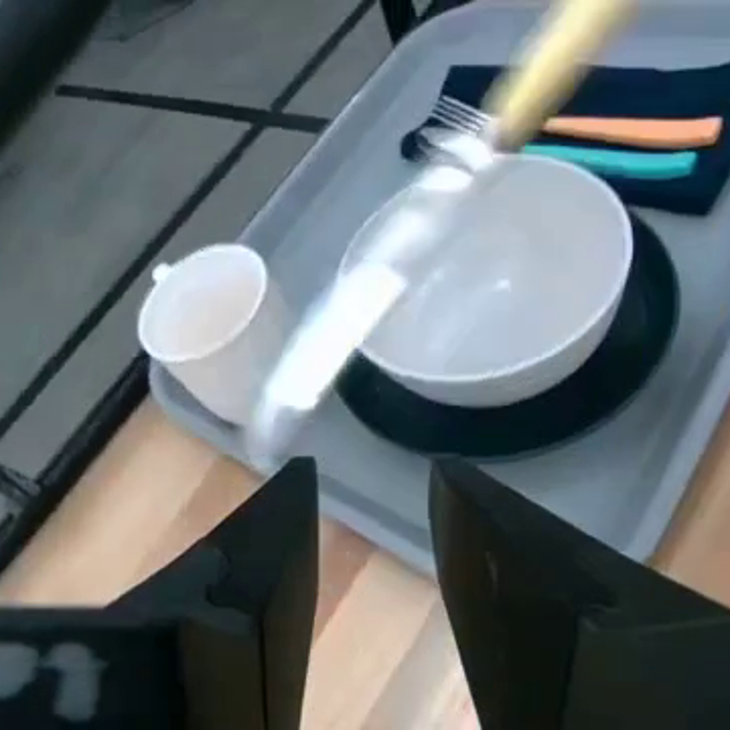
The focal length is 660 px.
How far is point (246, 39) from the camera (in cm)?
253.2
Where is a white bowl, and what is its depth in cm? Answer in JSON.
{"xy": [497, 323], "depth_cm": 39.2}
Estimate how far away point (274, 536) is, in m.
0.076
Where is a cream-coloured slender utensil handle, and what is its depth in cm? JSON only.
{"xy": [524, 102], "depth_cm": 17.8}
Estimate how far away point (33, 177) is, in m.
2.544
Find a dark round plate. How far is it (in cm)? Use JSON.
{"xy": [439, 428], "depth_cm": 36.7}
